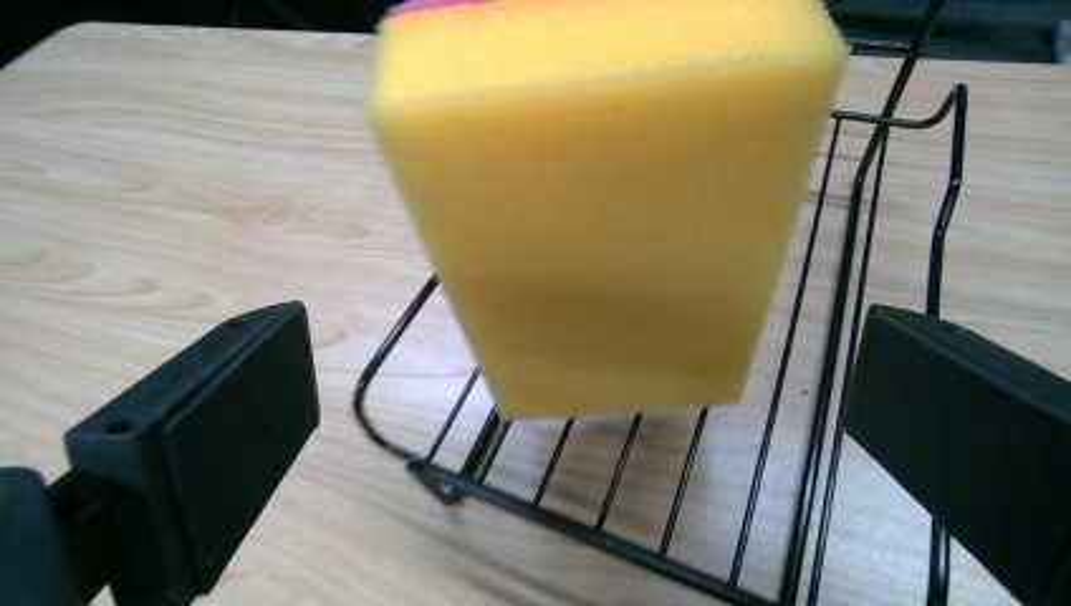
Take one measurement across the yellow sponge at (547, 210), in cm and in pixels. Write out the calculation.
Actual size: about 6.6 cm
Edge pixels: (410, 210), (796, 210)
Size in the image = 796 - 410 = 386 px
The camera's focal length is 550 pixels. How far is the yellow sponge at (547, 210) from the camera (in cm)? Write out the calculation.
Depth = focal length * actual size / size in the image = 550 * 6.6 / 386 = 9.4 cm
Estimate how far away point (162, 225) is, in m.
0.307
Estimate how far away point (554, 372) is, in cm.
13.7
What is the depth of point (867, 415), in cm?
8.9
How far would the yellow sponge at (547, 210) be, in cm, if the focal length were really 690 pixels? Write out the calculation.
Depth = focal length * actual size / size in the image = 690 * 6.6 / 386 = 11.8 cm
